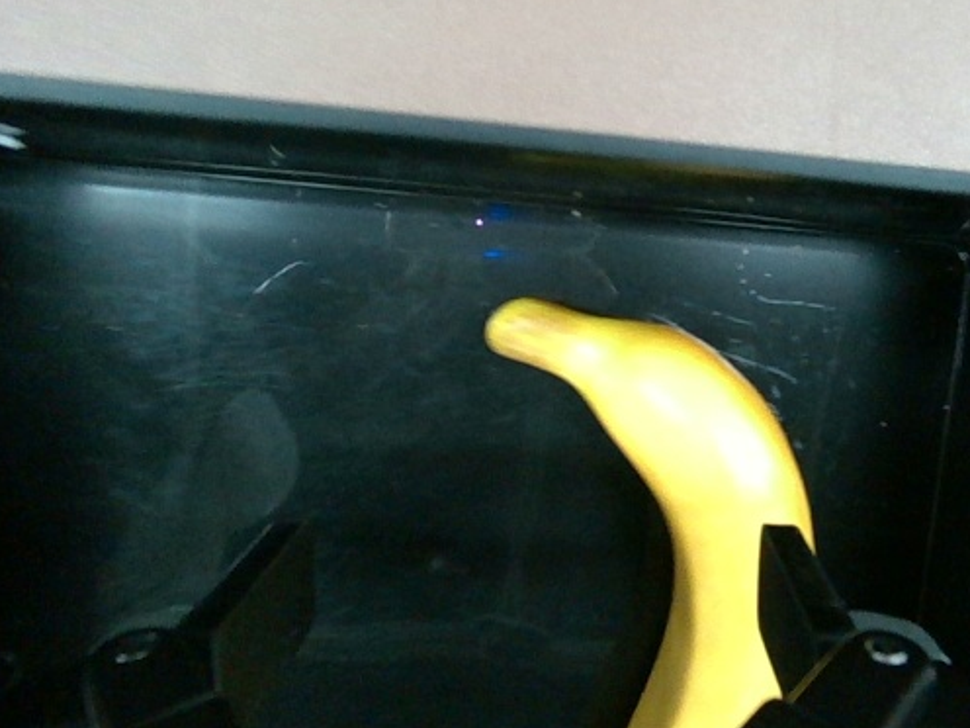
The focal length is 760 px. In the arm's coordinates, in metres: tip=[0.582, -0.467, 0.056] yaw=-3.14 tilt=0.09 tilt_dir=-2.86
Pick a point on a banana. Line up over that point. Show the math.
Banana: at (705, 433)
Going straight down, the gripper lands at: (530, 482)
Gap right in the image: about 0.045 m
Gap up in the image: about 0.021 m
Image right, in the arm's axes = (cos(yaw), sin(yaw)) = (cos(-3.14), sin(-3.14)) = (-1.000, -0.002)
Image up, in the arm's axes = (-sin(yaw), cos(yaw)) = (0.002, -1.000)
Move = gap right * image right + gap up * image up = 0.045 * (-1.000, -0.002) + 0.021 * (0.002, -1.000) = (-0.045, -0.021) m
Goal = tip + move = (0.582, -0.467) + (-0.045, -0.021) = (0.537, -0.488) m
Distance to move = sqrt((-0.045)^2 + (-0.021)^2) = 0.050 m
Lined up to begin with (within 0.02 m)? 0.050 >= 0.02, so no
